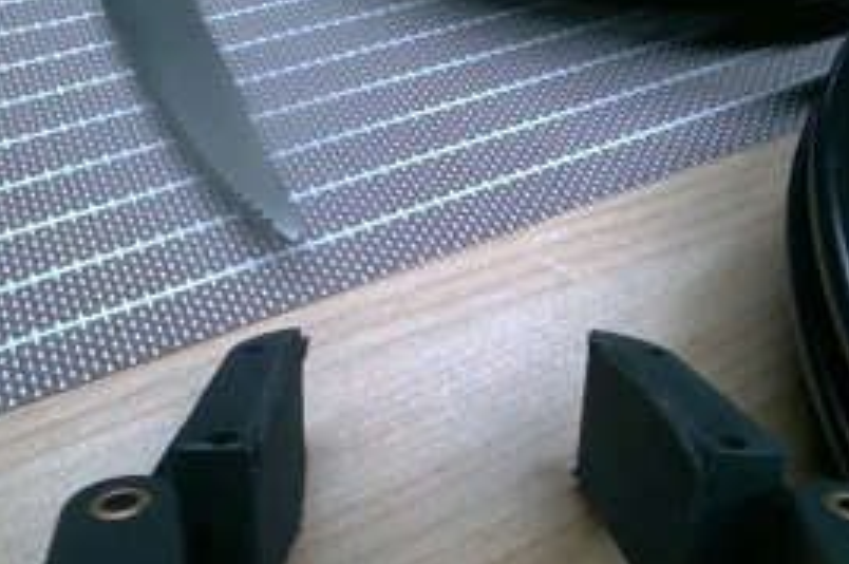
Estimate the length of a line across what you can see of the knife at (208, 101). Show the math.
Actual span ≈ 1.6 cm
Endpoints: (166, 122), (235, 89)
Span in the image = √((235 − 166)² + (122 − 89)²) = 76 px
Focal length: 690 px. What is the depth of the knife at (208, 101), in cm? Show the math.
Depth = focal length × actual span ÷ span in the image = 690 × 1.6 ÷ 76 = 14.5 cm
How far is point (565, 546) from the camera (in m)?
0.10
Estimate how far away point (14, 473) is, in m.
0.10
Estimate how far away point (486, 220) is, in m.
0.14
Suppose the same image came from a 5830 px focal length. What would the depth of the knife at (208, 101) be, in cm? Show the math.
Depth = focal length × actual span ÷ span in the image = 5830 × 1.6 ÷ 76 = 122.7 cm
